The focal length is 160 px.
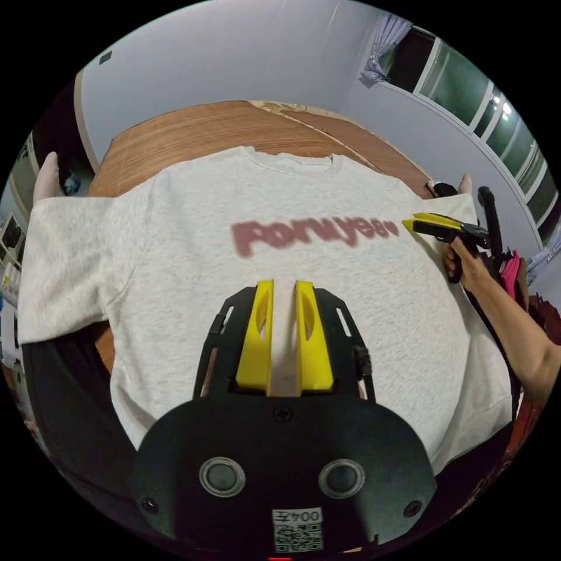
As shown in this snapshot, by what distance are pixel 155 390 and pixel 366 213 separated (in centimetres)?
44.1

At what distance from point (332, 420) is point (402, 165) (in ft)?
3.589

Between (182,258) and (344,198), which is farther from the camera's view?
(344,198)

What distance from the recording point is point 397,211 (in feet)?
1.087

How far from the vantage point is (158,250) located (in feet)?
0.594

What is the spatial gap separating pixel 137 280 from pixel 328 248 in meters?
0.272

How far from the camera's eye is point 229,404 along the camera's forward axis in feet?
0.159

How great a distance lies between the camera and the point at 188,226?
20.7cm

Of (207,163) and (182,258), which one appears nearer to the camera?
(182,258)

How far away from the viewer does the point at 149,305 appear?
0.156 metres

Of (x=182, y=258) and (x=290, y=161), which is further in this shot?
(x=290, y=161)

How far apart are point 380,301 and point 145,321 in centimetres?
31.4

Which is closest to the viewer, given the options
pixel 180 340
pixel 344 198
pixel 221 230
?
pixel 180 340

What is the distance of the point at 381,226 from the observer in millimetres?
292

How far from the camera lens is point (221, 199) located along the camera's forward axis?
24.1 cm

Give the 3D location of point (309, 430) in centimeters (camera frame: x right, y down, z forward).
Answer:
(0.9, 4.8, 4.2)

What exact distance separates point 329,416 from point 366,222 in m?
0.327

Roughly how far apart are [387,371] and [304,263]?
19.0 centimetres

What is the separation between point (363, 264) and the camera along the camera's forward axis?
243 millimetres

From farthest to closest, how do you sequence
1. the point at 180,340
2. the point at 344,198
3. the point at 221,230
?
1. the point at 344,198
2. the point at 221,230
3. the point at 180,340

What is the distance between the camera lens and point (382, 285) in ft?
0.765

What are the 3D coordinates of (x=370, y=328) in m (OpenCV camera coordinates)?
(0.118, 0.057, 0.202)

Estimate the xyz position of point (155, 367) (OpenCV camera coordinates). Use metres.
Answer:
(-0.140, 0.088, 0.134)
